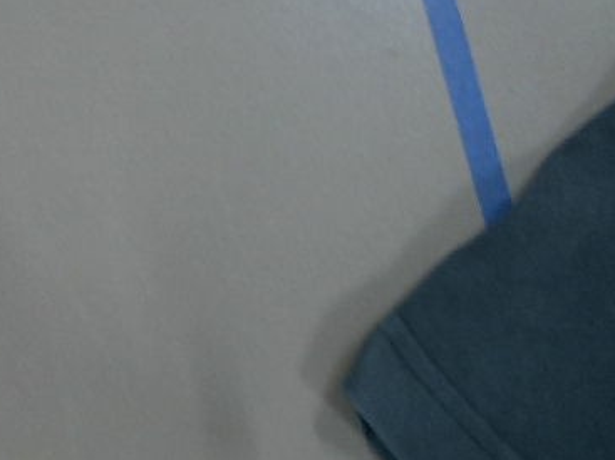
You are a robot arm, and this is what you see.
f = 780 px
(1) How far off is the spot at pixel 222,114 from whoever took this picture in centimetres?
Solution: About 20.2 centimetres from the camera.
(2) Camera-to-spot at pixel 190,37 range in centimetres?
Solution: Approximately 20.2 centimetres.
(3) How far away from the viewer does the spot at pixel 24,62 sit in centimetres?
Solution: Somewhere near 19.0 centimetres.
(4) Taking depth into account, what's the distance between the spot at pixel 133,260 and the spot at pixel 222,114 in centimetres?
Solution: roughly 4.4 centimetres
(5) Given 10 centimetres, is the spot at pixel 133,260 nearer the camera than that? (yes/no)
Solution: No.
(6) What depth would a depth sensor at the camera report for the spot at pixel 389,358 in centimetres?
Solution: 20.1 centimetres from the camera.
